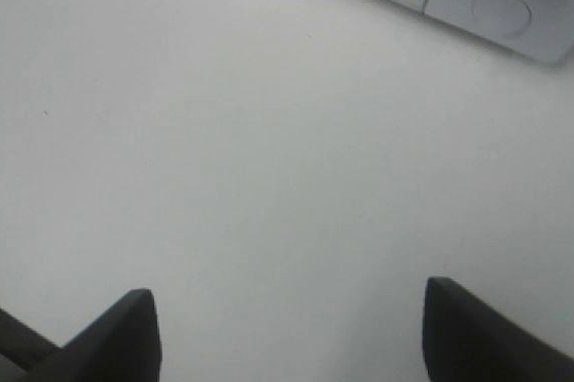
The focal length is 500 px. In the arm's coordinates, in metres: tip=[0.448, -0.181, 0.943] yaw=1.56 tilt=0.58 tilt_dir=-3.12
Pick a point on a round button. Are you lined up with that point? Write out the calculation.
Round button: pixel (503, 15)
Going straight down, the gripper lands at: (286, 320)
Gap right in the image ≈ 0.130 m
Gap up in the image ≈ 0.181 m
Image right, in the arm's axes = (cos(yaw), sin(yaw)) = (cos(1.56), sin(1.56)) = (0.011, 1.000)
Image up, in the arm's axes = (-sin(yaw), cos(yaw)) = (-1.000, 0.011)
Move = gap right · image right + gap up · image up = 0.130 · (0.011, 1.000) + 0.181 · (-1.000, 0.011) = (-0.180, 0.132) m
New position = tip + move = (0.448, -0.181) + (-0.180, 0.132) = (0.268, -0.049) m
Distance to move = √((-0.180)² + 0.132²) = 0.223 m
Lined up (within 0.02 m)? 0.223 ≥ 0.02, so no
